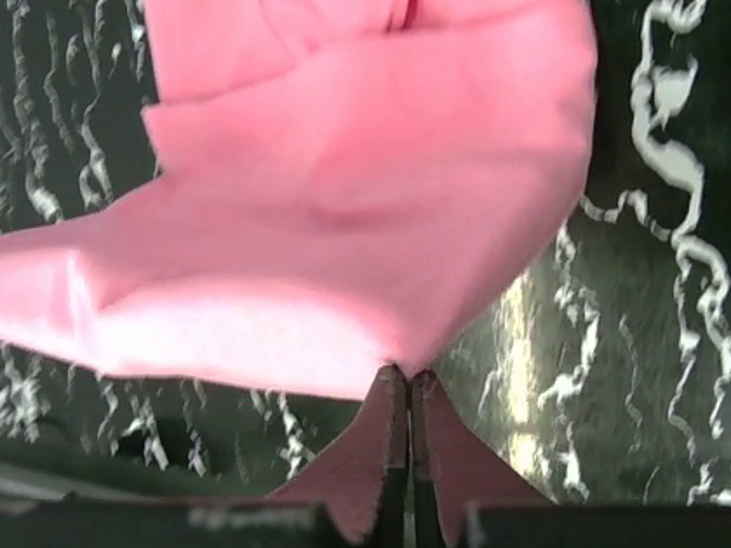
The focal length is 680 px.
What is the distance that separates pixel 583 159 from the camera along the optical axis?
239mm

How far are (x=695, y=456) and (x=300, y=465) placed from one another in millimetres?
212

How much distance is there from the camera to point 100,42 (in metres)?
0.41

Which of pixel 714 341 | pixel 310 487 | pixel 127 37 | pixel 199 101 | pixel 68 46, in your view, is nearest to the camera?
pixel 310 487

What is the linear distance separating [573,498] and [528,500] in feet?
0.81

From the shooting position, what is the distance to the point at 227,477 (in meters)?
0.42

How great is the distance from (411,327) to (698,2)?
0.18 metres

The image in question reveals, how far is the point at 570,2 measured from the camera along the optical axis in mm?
255

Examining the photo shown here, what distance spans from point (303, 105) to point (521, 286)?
12.9cm

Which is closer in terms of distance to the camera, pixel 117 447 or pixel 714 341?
pixel 714 341

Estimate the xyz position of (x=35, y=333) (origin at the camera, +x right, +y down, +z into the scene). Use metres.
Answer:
(-0.102, 0.018, 0.217)

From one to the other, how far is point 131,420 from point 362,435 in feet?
1.29

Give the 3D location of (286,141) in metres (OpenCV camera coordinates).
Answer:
(-0.037, -0.062, 0.326)

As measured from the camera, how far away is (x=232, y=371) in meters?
0.18

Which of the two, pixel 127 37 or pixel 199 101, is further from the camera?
pixel 127 37

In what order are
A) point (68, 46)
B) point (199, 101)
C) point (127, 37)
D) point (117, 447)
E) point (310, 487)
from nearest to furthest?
point (310, 487)
point (199, 101)
point (127, 37)
point (68, 46)
point (117, 447)

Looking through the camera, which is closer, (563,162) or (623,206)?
(563,162)

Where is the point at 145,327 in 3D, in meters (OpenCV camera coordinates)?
(-0.060, 0.015, 0.191)

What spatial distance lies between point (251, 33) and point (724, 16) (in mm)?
212

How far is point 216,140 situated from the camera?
1.151ft

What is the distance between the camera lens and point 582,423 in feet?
0.96

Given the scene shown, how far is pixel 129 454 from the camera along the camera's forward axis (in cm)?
46.7

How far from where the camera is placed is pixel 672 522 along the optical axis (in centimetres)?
3.2
